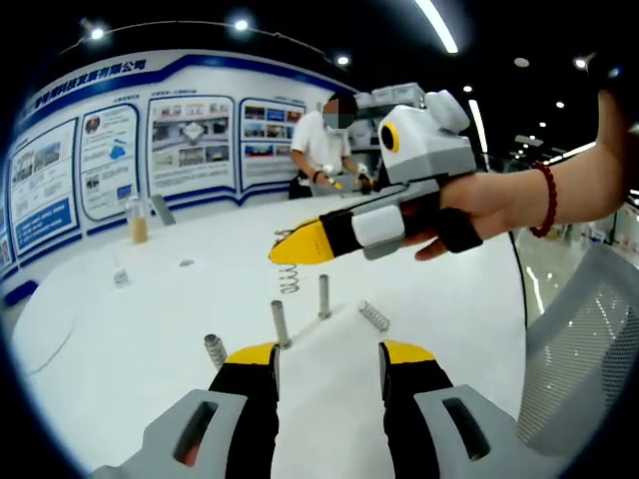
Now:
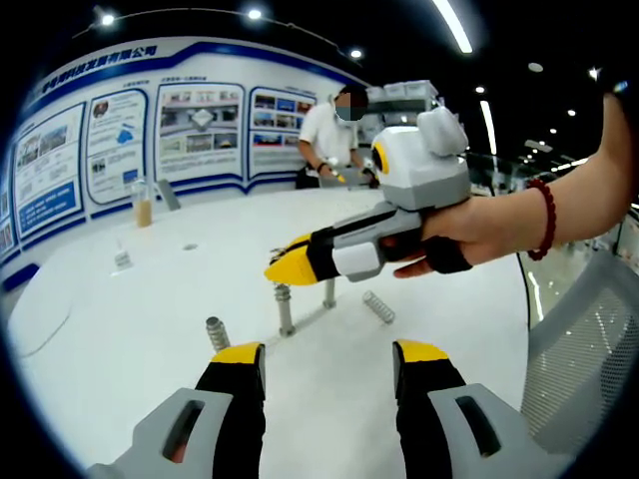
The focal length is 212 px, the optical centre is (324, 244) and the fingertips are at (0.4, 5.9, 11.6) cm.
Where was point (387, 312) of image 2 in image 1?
[381, 321]
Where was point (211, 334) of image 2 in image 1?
[209, 351]
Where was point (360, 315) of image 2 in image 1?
[356, 324]
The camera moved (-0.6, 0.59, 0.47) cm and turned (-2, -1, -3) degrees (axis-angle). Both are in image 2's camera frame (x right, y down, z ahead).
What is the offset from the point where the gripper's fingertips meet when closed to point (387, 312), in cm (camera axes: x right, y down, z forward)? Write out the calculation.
Match in image 1: (381, 321)
Lens distortion: small
Corrected for the turn = (381, 321) rotated by (2, 1, 3) degrees = (380, 316)
Shift in x = 380 - 387 = -7 px, too small to triangulate
Depth by eye ≈ 23.1 cm
Right of the camera ≈ 7.3 cm
Down from the camera ≈ 8.0 cm
Offset = (right, down, depth) - fingertips = (7.3, 8.0, 23.1) - (0.4, 5.9, 11.6) = (6.9, 2.1, 11.5) cm
Between the fingers? no
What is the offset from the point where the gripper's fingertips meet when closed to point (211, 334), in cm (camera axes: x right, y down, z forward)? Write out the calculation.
Match in image 1: (209, 351)
Lens distortion: too large to triangulate
Depth by eye ≈ 13.9 cm
Right of the camera ≈ -9.0 cm
Down from the camera ≈ 7.1 cm
Offset = (right, down, depth) - fingertips = (-9.0, 7.1, 13.9) - (0.4, 5.9, 11.6) = (-9.4, 1.2, 2.3) cm
Between the fingers? no
